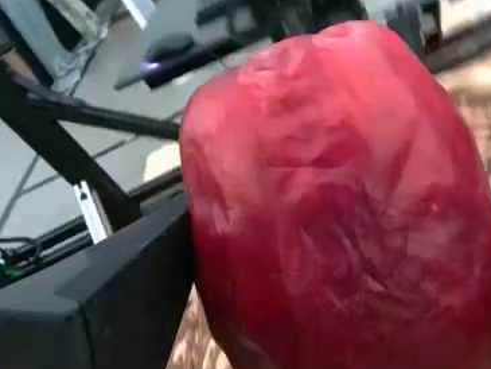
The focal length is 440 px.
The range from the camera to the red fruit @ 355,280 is 7.8 cm.
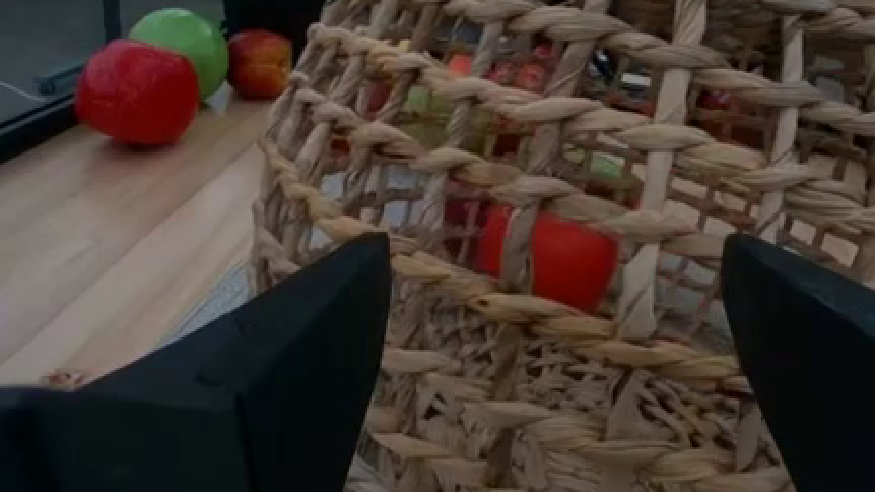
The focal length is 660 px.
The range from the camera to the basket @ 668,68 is 14.4 cm.
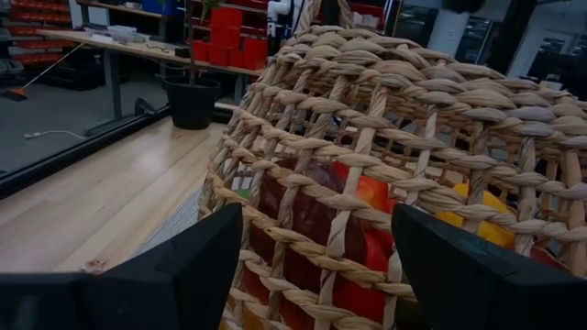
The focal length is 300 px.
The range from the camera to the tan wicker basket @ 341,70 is 16.5 cm.
